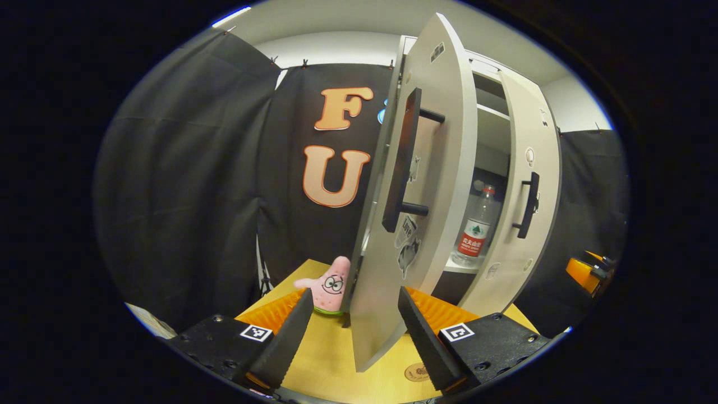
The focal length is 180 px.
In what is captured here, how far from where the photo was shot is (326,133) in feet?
2.624

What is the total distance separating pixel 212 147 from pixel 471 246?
1020 millimetres

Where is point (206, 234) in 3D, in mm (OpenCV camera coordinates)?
(-677, 156, 574)

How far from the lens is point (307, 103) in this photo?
80.0 cm

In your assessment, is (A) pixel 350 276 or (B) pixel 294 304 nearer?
(B) pixel 294 304

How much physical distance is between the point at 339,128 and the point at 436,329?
890 millimetres

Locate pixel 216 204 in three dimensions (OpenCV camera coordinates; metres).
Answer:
(-0.647, 0.003, 0.631)

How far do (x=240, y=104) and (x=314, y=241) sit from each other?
901mm

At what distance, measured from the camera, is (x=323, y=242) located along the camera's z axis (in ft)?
2.848

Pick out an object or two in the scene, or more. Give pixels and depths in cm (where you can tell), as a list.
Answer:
- pink star plush toy (330, 285): 50.3 cm
- white shelf (455, 265): 39.6 cm
- wooden tabletop (325, 359)
- clear bottle (475, 230)

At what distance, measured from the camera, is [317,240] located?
871 mm

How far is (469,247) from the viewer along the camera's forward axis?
0.387 metres

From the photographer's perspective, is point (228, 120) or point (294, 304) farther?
point (228, 120)

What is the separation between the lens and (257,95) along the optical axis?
2.286ft

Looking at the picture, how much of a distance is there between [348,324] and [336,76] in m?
1.331

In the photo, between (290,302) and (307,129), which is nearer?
(290,302)

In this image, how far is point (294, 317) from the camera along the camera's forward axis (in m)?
0.090

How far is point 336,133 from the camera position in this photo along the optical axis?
796 mm
